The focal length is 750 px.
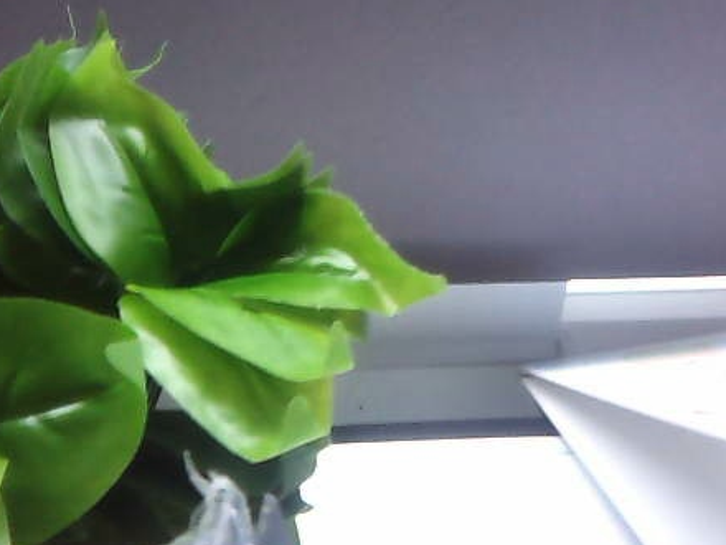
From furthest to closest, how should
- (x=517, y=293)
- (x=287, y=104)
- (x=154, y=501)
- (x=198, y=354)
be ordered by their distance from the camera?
(x=517, y=293), (x=287, y=104), (x=154, y=501), (x=198, y=354)

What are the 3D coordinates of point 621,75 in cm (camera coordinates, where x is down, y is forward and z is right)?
(-13.1, 50.0, 17.0)

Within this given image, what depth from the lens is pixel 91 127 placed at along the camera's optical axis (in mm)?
182

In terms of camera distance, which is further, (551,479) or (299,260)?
(551,479)

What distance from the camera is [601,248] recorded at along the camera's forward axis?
591 millimetres

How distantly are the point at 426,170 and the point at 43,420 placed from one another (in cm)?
40.2

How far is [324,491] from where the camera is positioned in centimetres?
48.2

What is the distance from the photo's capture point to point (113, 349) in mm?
158

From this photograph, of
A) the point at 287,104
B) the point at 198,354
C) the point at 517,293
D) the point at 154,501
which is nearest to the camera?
the point at 198,354

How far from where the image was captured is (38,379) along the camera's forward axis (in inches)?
6.24

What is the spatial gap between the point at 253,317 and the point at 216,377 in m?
0.017

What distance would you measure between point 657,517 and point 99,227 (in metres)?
0.399

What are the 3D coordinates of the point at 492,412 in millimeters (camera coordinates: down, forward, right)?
(98, 542, 91)

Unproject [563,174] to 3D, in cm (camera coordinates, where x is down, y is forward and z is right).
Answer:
(-7.1, 54.3, 14.3)

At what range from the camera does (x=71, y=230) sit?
17.7 cm

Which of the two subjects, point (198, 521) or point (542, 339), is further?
point (542, 339)

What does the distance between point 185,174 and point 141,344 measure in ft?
0.190

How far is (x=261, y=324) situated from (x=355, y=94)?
1.116 ft

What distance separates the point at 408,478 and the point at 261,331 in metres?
0.347

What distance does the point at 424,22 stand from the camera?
0.464 metres

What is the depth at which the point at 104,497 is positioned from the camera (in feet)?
0.634

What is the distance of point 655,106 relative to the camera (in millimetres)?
518

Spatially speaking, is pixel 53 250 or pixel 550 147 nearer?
pixel 53 250
